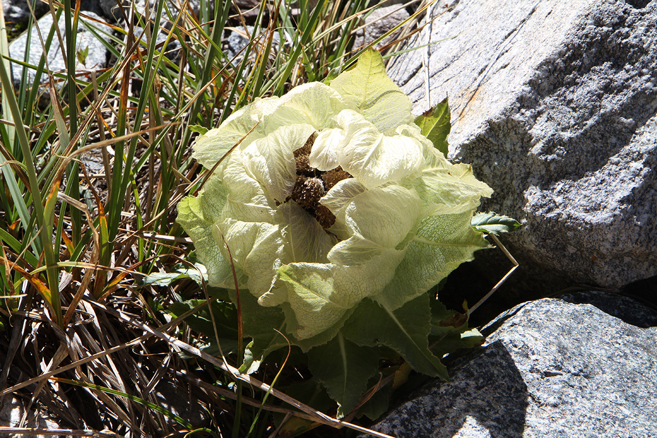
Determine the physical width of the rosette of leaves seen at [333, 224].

It measures about 0.200 m.

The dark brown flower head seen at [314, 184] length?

0.060 m, roughly.

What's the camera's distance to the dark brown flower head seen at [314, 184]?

The depth is 0.453 m.

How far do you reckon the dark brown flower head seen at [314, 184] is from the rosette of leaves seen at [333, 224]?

Somewhere around 0.029 m.

